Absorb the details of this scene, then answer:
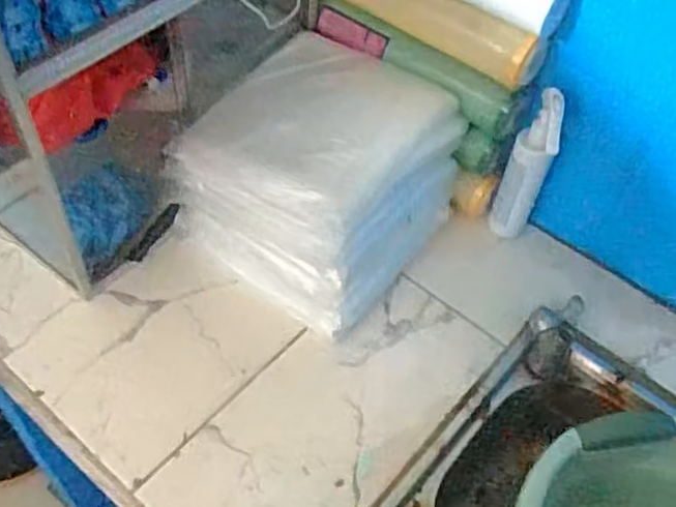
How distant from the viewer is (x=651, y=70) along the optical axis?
0.752 m

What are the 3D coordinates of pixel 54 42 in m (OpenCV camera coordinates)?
(-0.253, -0.188, 0.634)

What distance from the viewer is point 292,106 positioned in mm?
824

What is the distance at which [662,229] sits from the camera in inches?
33.92

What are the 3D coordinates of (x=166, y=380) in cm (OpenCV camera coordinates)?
(-19.4, 14.3, 80.2)

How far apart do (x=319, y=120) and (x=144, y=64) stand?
0.208 meters

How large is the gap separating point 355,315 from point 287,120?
0.784ft

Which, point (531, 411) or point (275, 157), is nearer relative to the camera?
point (275, 157)

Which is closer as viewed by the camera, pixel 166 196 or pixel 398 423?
pixel 398 423

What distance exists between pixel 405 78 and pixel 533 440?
465 millimetres

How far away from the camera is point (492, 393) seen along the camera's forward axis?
2.725 feet

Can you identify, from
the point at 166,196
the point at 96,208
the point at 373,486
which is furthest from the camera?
the point at 166,196

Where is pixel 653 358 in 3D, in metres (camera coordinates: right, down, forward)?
(0.383, 0.127, 0.862)

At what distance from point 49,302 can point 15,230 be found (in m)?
0.134

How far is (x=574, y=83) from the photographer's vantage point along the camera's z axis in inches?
31.56

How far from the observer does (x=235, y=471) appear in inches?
29.18

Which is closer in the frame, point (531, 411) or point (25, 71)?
point (25, 71)

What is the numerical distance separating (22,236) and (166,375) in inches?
11.50

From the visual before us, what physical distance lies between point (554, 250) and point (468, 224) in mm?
118

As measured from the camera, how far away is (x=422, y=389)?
2.691 ft

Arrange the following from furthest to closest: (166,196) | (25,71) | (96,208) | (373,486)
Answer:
(166,196)
(96,208)
(373,486)
(25,71)

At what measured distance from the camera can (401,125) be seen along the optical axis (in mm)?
782

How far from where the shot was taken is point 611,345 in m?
0.868
